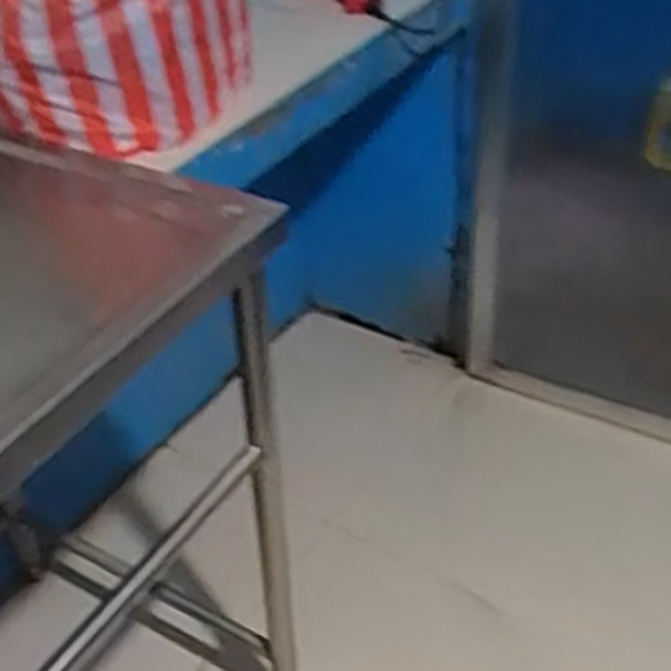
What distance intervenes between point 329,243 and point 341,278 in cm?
8.6

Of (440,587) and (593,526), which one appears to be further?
(593,526)

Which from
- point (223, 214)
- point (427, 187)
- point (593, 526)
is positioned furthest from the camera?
point (593, 526)

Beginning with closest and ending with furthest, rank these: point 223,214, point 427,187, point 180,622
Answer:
point 223,214, point 180,622, point 427,187

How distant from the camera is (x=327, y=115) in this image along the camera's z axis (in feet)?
4.229

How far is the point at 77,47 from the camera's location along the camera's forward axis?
103.1 cm

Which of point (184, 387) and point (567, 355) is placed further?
point (567, 355)

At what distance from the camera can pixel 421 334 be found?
2022mm

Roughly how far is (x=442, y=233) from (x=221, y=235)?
3.219 feet

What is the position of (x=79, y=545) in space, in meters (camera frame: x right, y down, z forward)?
(-0.398, 0.326, 1.525)

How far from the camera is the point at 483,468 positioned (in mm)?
2022

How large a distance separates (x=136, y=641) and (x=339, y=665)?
1.133 ft

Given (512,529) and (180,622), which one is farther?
(512,529)

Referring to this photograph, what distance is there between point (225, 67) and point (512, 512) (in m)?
1.197

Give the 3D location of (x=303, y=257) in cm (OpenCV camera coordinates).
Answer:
(-6.6, -16.2, 204.8)

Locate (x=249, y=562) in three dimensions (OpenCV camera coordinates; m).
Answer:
(-0.121, 0.316, 1.379)

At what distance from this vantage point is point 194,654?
62.53 inches

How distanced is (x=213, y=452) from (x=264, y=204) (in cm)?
83.6

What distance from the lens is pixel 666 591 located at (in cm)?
186.6

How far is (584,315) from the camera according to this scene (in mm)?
1989

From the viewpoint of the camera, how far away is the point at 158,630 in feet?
5.256

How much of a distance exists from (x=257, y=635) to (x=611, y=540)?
32.39 inches

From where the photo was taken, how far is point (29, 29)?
102.1 centimetres
